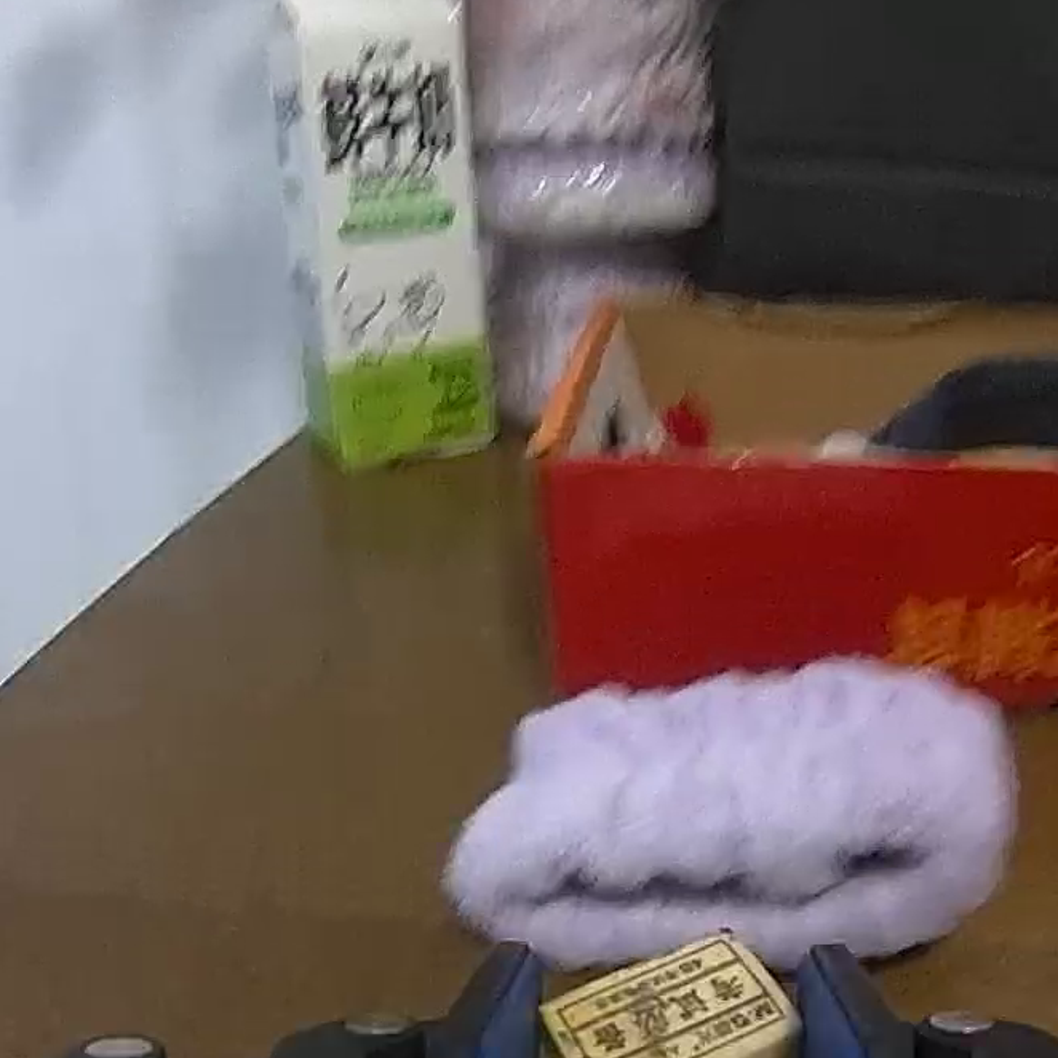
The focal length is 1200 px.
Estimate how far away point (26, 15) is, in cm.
56.9
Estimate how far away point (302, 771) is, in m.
0.29
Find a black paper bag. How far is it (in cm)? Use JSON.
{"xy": [994, 43], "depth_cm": 45.2}
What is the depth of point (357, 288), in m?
0.47
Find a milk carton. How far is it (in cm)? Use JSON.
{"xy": [373, 43], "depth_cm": 43.1}
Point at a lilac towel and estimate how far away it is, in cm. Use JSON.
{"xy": [835, 801], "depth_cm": 19.9}
